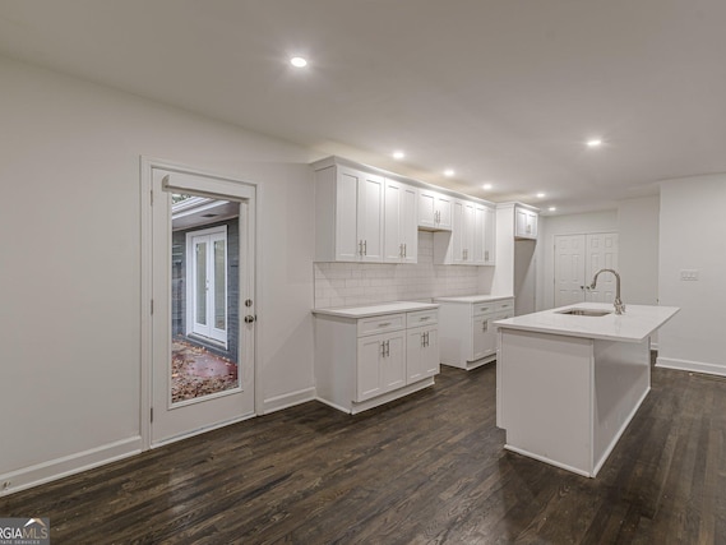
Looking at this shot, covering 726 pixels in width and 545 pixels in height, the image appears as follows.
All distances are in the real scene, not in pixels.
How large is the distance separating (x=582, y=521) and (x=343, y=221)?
2904 mm

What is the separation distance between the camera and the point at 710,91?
8.23ft

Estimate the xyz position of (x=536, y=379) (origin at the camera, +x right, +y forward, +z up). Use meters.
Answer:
(1.24, 2.59, -0.76)

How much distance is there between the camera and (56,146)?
2.48 meters

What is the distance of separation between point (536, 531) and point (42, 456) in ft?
9.82

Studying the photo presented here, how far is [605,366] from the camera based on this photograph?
254 cm

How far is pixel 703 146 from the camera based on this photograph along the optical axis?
3.59 metres

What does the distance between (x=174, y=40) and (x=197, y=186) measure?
116cm

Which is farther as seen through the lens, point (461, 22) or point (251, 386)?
point (251, 386)

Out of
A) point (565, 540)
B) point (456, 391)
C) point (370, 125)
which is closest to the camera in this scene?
point (565, 540)

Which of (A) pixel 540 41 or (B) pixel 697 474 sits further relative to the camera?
(B) pixel 697 474

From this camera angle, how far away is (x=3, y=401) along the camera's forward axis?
232 centimetres

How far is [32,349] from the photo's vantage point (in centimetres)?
241

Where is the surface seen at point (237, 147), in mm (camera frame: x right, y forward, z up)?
(-1103, 3329, 1109)

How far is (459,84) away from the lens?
253cm

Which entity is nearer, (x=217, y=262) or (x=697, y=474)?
(x=697, y=474)

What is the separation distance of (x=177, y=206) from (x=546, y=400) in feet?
10.3

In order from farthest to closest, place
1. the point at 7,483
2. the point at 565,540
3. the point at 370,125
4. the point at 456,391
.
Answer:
1. the point at 456,391
2. the point at 370,125
3. the point at 7,483
4. the point at 565,540

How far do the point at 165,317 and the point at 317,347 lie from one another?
58.4 inches

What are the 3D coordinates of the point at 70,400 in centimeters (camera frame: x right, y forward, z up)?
(-194, 254, -85)

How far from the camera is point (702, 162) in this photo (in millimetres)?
4140

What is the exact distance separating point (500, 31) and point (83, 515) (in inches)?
137

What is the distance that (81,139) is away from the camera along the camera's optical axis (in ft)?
8.43
